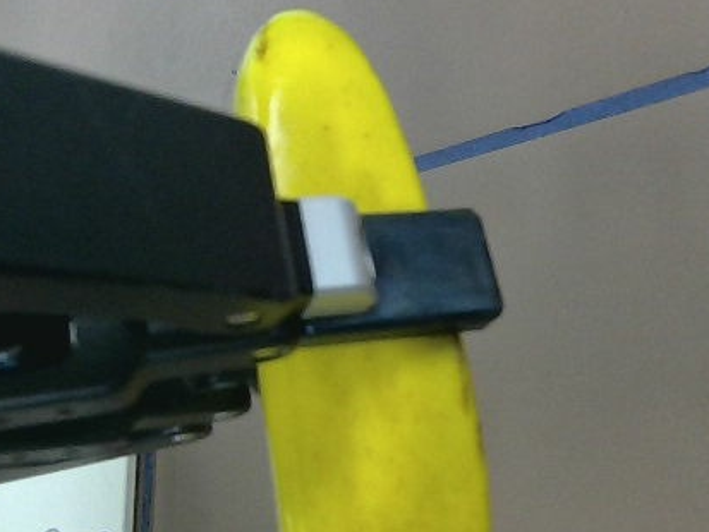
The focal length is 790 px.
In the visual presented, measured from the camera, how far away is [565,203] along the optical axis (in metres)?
0.38

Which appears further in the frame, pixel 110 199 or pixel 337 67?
pixel 337 67

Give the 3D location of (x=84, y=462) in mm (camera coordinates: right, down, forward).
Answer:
(-55, 40, 160)

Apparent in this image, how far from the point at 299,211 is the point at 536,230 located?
0.28 metres

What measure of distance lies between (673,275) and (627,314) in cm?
2.6

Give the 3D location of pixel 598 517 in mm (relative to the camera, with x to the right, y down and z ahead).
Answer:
(105, 109, 343)

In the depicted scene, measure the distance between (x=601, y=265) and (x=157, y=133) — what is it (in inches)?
11.64

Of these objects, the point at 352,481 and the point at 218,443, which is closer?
the point at 352,481

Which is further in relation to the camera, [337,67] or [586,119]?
[586,119]

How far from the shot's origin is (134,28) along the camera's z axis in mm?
653

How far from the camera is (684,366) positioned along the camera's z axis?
333 mm

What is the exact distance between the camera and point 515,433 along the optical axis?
0.38 meters

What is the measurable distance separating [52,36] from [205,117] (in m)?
0.71

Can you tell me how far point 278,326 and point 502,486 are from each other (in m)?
0.28

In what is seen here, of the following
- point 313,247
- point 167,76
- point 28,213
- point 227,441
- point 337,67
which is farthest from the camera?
point 167,76

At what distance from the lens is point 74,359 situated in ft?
0.39

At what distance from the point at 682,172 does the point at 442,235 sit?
9.80 inches

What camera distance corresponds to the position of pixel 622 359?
1.148 ft

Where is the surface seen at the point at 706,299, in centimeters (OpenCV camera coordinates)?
(14.6, 1.4, 33.3)

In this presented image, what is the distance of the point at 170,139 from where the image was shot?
0.10 meters

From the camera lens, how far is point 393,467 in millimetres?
136

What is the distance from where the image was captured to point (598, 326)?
0.36m

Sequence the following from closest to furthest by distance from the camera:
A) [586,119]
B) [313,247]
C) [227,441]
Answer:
[313,247], [586,119], [227,441]
